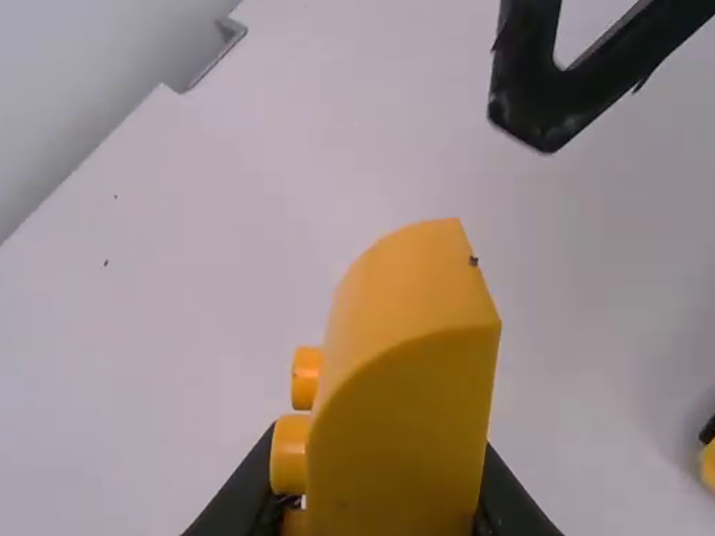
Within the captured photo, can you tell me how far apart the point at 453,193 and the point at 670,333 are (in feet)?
0.362

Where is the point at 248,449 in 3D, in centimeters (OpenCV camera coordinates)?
(-4.8, 8.0, 24.7)

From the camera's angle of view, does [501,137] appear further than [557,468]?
Yes

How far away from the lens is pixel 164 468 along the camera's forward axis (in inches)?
10.09

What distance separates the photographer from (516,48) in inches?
3.65

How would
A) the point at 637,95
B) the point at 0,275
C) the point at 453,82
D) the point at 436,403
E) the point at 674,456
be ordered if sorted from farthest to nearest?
the point at 0,275, the point at 453,82, the point at 637,95, the point at 674,456, the point at 436,403

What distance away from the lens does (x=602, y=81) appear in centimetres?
9.7

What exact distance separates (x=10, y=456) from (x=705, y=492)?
12.41 inches

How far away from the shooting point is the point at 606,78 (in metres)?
0.097

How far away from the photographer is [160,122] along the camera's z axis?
1.197 ft

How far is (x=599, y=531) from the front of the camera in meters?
0.191

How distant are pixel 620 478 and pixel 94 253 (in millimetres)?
298

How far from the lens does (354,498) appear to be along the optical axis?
71 millimetres

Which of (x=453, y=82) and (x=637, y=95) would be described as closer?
(x=637, y=95)

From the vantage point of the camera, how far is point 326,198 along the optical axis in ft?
0.949

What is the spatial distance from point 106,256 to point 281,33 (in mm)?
181

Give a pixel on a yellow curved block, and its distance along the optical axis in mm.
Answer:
(397, 410), 67 mm

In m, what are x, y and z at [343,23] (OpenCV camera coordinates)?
(-0.009, -0.155, 0.343)
